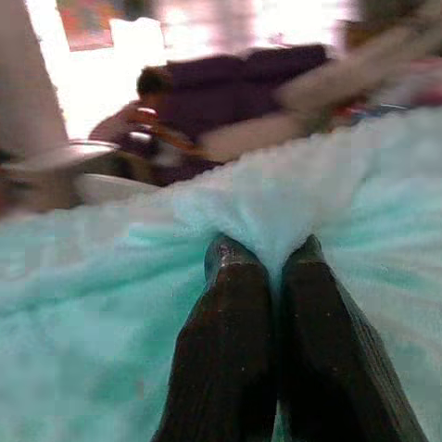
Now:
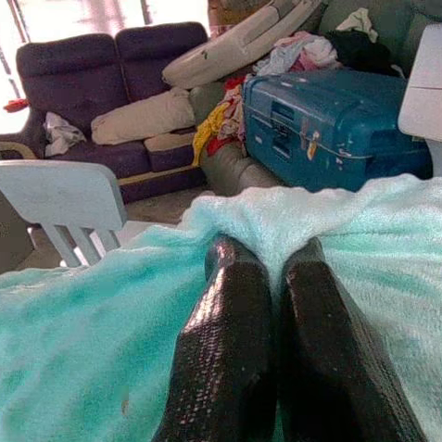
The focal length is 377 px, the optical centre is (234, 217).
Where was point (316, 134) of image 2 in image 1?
hidden
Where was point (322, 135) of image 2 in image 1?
hidden
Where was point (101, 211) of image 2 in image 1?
hidden
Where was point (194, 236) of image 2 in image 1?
moved
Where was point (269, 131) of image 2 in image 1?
hidden
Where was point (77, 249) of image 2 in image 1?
hidden
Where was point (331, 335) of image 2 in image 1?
on the gripper
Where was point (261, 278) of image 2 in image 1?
on the gripper
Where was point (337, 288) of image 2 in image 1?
on the gripper
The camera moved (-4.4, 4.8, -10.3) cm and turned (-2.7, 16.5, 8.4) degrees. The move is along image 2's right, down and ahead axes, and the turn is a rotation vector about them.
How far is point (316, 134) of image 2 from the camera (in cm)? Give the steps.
Match in image 1: hidden, so can't triangulate
Depth ≈ 82.0 cm
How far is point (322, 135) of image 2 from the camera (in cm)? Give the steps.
Match in image 1: hidden, so can't triangulate
Depth ≈ 80.1 cm
